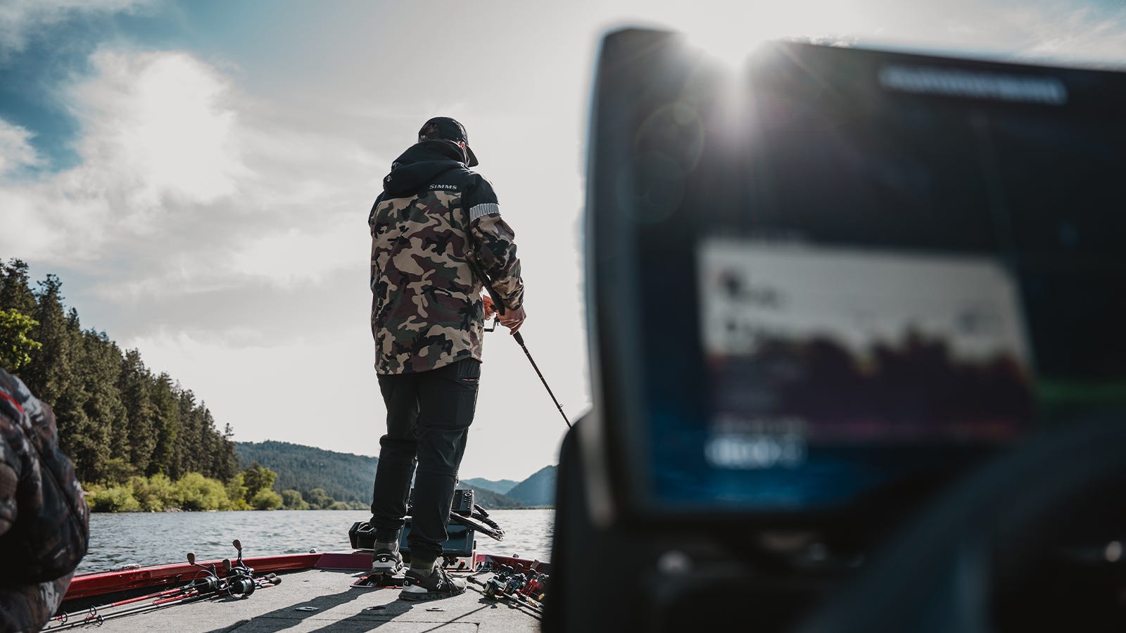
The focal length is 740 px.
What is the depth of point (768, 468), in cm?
76.5
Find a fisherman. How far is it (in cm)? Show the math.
Pixel: (433, 337)
Endpoints: (412, 597), (446, 117)
Size in pixels = sqrt((446 - 412)^2 + (597 - 117)^2) = 481 px
Actual size: about 175.2 cm
Depth = focal length * actual size / size in pixels = 740 * 175.2 / 481 = 269.5 cm
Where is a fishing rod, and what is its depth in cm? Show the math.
Pixel: (178, 595)
Endpoints: (43, 629), (275, 574)
Size in pixels = sqrt((275 - 43)^2 + (629 - 574)^2) = 238 px
Actual size: about 81.4 cm
Depth = focal length * actual size / size in pixels = 740 * 81.4 / 238 = 253.1 cm
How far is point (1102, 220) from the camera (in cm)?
83.2
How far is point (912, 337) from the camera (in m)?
0.80
